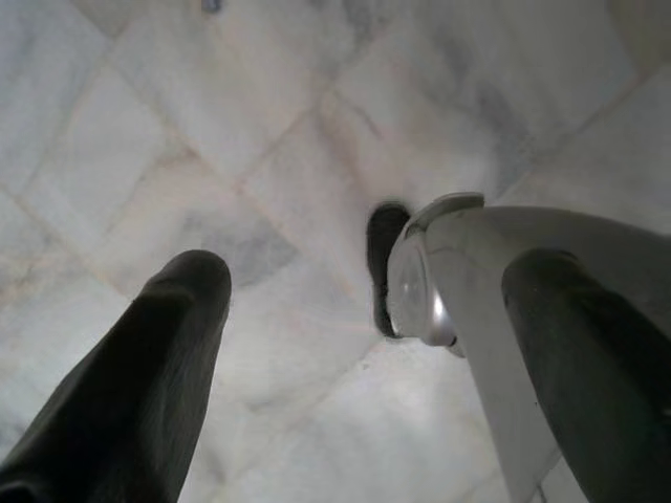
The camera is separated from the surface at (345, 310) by 0.618 m.
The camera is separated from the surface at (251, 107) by 0.580 m.
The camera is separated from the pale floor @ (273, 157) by 0.590 m.
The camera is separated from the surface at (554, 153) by 0.571 m.
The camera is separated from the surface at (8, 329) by 0.657 m.
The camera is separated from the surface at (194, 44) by 0.571 m.
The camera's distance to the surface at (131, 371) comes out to 0.061 m.
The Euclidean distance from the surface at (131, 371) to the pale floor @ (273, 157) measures 0.552 m.
